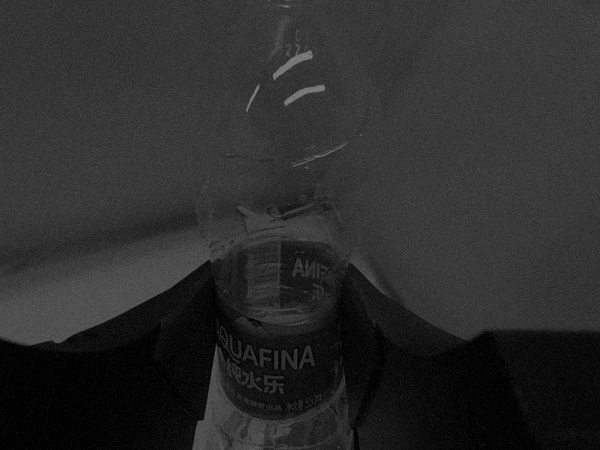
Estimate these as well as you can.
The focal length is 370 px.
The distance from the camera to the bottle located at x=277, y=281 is 4.6 inches.
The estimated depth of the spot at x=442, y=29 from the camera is 24.8 inches.
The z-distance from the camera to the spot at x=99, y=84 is 16.5 inches.
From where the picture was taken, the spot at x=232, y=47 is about 18.5 inches away.
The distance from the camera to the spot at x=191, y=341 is 3.8 inches.
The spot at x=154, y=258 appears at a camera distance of 25.2 inches.
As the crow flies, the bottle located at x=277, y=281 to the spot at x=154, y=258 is 22.7 inches.
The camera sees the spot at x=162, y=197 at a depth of 25.1 inches.
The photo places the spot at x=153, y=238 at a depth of 26.1 inches.
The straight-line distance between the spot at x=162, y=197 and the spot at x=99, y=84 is 9.6 inches.
